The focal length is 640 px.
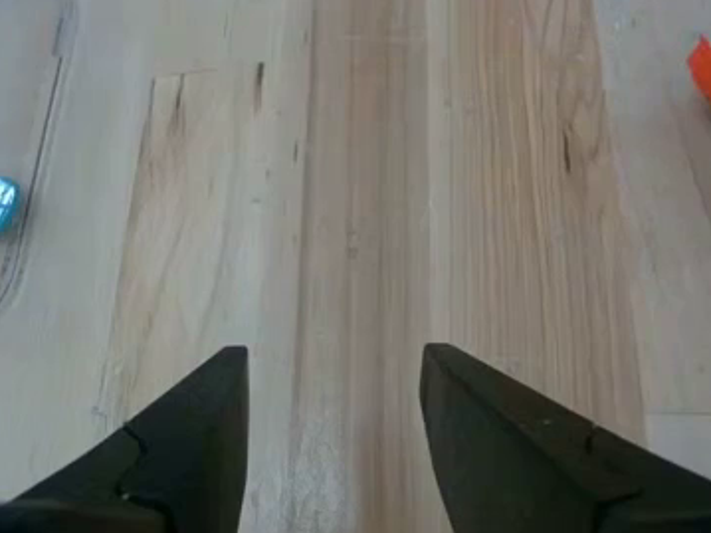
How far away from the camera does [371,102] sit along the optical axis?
18.2 cm

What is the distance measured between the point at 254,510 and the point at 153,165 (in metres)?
0.10

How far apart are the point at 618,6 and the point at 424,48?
0.05 meters

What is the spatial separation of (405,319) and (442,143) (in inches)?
1.93

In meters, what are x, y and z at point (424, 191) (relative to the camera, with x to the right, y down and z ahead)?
(0.017, -0.019, 0.169)

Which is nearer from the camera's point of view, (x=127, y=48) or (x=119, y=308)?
(x=119, y=308)

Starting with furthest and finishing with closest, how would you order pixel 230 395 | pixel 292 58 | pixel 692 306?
pixel 292 58
pixel 692 306
pixel 230 395

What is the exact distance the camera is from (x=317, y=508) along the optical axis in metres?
0.15

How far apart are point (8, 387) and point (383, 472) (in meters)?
0.11

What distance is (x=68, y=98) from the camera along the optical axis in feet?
0.68

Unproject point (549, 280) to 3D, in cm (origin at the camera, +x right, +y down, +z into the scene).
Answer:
(4.4, 0.3, 15.5)

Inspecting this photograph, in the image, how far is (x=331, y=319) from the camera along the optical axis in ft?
0.53

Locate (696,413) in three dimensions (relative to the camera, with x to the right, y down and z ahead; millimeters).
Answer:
(69, 30, 139)

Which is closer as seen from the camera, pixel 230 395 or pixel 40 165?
pixel 230 395

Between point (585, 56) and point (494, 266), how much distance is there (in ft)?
0.20

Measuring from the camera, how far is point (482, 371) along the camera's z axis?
9.7 centimetres

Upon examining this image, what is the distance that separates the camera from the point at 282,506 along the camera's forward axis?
5.81 inches

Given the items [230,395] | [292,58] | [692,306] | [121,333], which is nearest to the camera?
[230,395]

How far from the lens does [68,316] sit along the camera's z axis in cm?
17.7

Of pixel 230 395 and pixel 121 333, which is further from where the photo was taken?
pixel 121 333

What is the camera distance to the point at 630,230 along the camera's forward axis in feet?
0.51

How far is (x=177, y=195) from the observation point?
0.602ft

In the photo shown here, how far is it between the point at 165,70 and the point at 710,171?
0.16m
